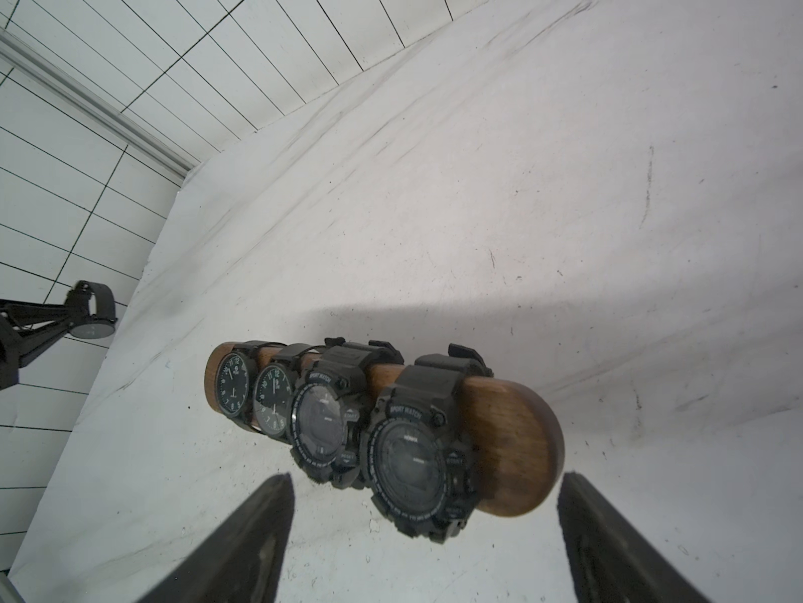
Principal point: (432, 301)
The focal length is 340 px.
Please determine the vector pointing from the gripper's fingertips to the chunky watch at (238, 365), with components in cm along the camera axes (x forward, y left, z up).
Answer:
(13.7, 12.9, 0.9)
